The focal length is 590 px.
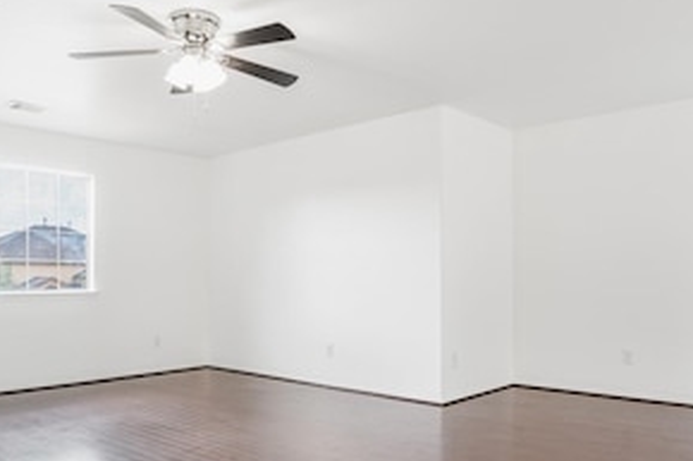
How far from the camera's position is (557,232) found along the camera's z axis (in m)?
6.03

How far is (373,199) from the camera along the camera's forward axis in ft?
19.5

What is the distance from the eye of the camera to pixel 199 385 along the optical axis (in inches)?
250

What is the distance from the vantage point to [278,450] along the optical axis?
3891 millimetres

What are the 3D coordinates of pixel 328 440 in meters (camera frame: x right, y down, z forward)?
(-0.13, 1.52, 4.11)

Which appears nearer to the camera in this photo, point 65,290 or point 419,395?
point 419,395

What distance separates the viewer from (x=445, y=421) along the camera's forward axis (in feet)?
15.2

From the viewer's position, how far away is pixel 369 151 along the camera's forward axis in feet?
19.8

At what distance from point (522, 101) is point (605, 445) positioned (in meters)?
3.00

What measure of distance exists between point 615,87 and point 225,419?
4.24 meters

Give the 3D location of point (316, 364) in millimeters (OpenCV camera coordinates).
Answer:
(-322, 1489, 6362)

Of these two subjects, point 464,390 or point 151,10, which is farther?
point 464,390

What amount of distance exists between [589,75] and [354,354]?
3335 millimetres

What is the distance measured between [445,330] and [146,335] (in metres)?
3.79

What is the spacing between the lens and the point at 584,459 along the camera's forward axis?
12.0 feet

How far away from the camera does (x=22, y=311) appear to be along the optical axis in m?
6.09

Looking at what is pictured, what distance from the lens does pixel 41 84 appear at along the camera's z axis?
4.86 meters

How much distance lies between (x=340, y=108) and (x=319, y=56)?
1346 mm

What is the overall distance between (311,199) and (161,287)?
230 centimetres

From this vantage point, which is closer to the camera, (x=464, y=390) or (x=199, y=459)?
(x=199, y=459)

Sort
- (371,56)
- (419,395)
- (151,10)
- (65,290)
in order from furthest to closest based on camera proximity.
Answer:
1. (65,290)
2. (419,395)
3. (371,56)
4. (151,10)

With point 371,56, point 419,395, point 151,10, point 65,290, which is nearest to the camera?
point 151,10

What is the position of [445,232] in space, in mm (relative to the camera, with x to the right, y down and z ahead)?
(911, 47, 5410)
